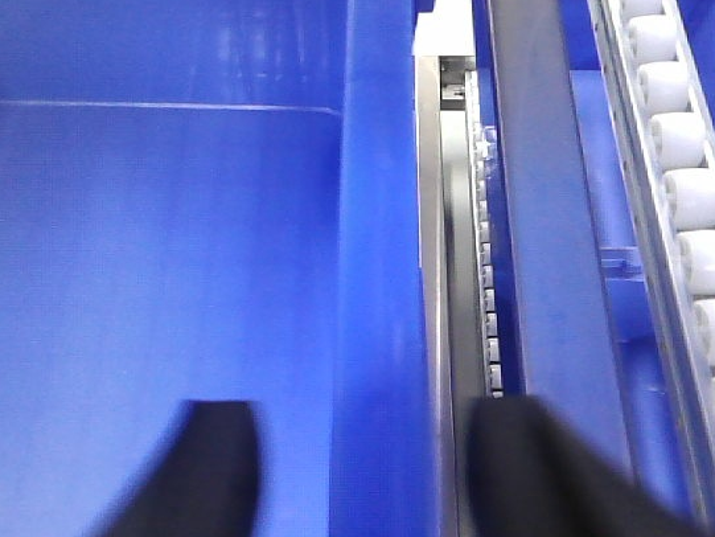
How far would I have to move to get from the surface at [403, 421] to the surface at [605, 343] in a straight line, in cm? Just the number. 12.9
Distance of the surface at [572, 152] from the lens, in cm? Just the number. 29.3
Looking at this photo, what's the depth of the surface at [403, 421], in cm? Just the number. 15.1
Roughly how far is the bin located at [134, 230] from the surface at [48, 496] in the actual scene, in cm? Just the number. 11.9
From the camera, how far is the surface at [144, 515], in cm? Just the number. 8.2
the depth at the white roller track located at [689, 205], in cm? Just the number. 31.4
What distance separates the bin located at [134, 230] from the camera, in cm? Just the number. 30.8
